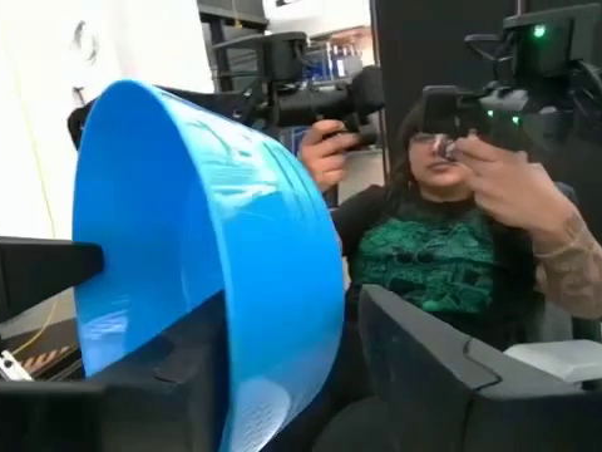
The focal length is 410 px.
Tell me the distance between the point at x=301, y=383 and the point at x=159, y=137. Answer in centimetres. 9.6 cm or so.
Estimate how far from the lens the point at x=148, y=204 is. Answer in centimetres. It's 16.2 cm away.
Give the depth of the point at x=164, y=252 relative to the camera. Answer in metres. It's about 0.167 m away.
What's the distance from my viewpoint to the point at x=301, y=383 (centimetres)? Roughly 9.8 cm.
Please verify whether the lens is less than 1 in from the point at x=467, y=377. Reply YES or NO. NO
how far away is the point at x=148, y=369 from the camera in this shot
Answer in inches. It's roughly 2.3 in from the lens.
